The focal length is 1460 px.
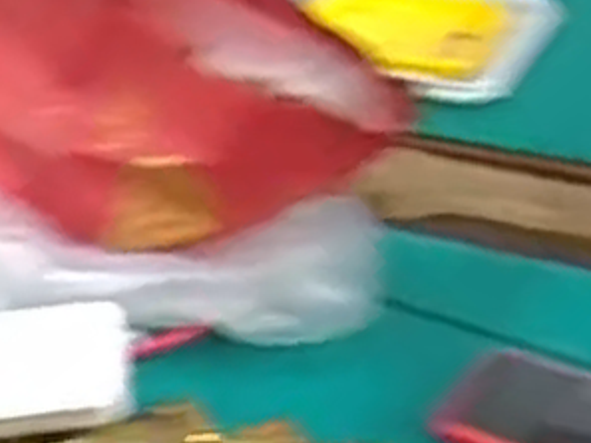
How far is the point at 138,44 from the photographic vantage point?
73.9 centimetres

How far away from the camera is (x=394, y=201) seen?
3.440ft

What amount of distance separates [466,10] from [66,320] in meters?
0.572

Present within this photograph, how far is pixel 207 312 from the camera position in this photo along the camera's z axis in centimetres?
72.8

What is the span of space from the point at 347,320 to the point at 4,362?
17.9 cm

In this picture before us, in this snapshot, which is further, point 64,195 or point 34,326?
point 64,195

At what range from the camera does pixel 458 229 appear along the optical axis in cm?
105.3

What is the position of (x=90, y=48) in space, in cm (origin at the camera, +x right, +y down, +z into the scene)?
(-10.8, -9.1, 76.1)

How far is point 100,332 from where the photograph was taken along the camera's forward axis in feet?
2.253

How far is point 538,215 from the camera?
3.343 ft

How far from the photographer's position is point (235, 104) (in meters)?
0.704

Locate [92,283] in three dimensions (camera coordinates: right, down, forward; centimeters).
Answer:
(-10.0, 3.0, 72.1)

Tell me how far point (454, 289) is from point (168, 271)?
174 millimetres

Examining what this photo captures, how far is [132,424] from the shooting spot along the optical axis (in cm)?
68.3

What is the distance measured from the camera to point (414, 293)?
2.668 ft

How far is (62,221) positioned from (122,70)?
0.309 feet

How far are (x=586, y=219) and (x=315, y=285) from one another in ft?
1.042

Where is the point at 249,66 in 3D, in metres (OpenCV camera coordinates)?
(-0.024, -0.082, 0.775)

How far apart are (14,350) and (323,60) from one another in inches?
8.55

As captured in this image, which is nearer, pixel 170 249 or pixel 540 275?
pixel 170 249
